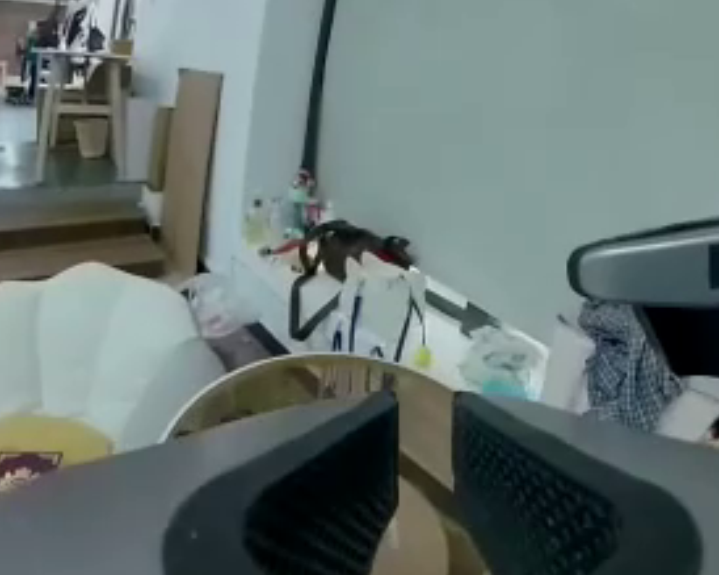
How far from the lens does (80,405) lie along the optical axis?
0.909m

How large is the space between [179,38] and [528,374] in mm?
2286

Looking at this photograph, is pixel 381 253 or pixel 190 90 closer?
pixel 381 253

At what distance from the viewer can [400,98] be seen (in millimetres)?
1113

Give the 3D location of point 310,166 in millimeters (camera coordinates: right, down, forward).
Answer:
(-202, -472, 1532)

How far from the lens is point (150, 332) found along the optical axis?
92.0 centimetres

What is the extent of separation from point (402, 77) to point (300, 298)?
76.3 centimetres

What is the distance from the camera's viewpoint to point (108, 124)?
251.8cm

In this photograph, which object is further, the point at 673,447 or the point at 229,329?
the point at 229,329

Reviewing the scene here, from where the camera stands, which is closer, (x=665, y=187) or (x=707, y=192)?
(x=707, y=192)

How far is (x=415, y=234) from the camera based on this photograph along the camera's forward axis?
120.3 centimetres

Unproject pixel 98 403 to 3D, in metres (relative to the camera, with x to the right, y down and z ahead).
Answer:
(-0.623, 0.295, 0.907)

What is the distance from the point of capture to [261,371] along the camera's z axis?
0.855m

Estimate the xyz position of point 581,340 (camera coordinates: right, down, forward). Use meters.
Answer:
(0.441, 0.122, 0.738)

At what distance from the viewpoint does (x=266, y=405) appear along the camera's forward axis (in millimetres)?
882

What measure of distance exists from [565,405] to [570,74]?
729 millimetres

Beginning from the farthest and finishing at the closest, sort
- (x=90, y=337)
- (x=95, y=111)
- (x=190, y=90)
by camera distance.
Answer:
1. (x=95, y=111)
2. (x=190, y=90)
3. (x=90, y=337)

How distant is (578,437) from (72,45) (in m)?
6.698

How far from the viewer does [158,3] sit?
212.9 cm

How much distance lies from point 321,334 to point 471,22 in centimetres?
99.9

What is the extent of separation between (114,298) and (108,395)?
0.235 metres

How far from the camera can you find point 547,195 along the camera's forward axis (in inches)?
33.55

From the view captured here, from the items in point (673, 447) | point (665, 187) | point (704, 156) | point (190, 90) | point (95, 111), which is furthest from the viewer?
point (95, 111)
